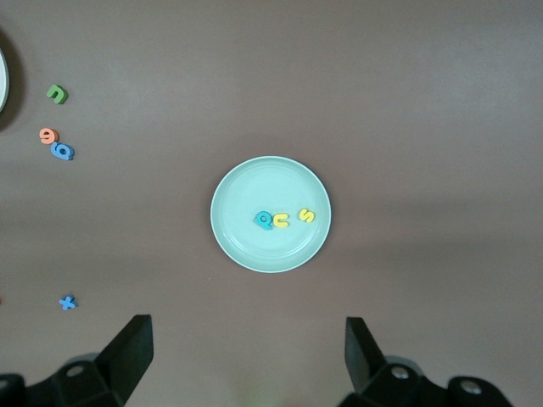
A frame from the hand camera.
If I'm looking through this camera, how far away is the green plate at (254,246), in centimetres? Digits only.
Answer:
57.3
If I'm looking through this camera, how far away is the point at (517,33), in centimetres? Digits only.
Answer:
49.7
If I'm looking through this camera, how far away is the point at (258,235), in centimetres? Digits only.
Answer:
56.9
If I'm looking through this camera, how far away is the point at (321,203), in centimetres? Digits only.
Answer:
54.4
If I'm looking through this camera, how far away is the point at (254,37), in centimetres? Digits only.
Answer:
50.8
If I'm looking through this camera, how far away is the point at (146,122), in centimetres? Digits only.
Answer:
53.9
